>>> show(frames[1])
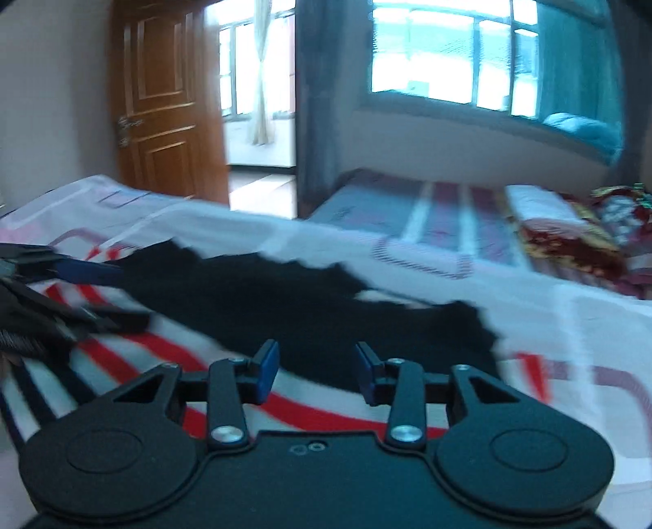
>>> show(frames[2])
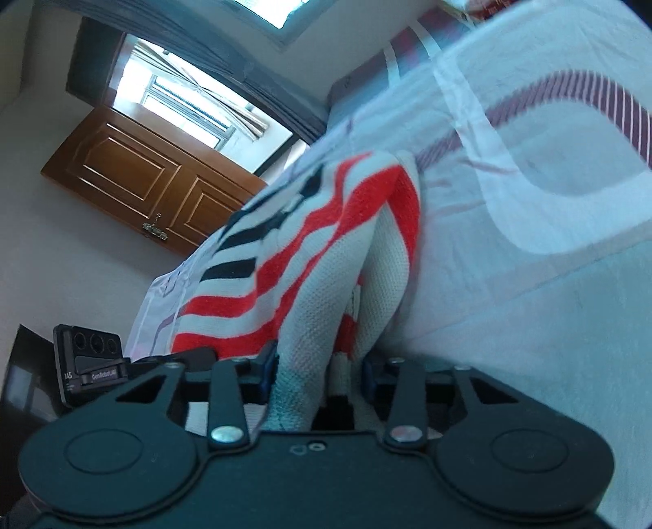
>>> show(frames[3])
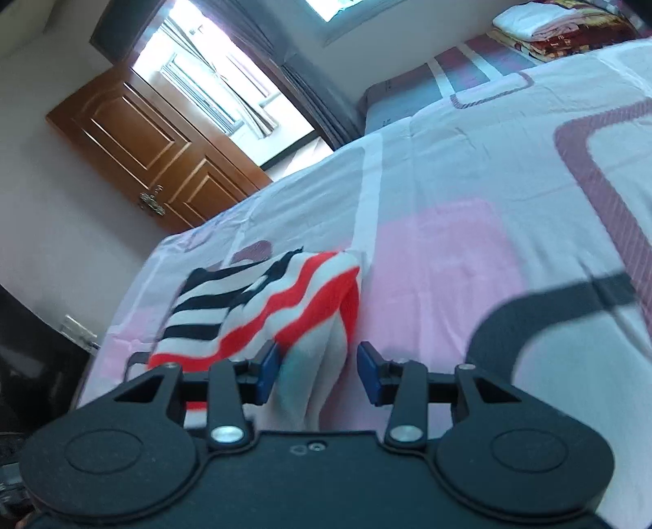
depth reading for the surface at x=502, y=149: 216 millimeters
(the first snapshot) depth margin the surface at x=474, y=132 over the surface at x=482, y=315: 1149 millimeters
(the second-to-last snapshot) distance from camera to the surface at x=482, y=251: 131 millimeters
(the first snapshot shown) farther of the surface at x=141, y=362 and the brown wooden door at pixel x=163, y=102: the brown wooden door at pixel x=163, y=102
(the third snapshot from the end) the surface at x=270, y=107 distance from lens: 3099 millimeters
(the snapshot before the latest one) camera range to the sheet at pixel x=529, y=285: 105 millimeters
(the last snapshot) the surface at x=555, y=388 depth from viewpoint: 112 millimeters
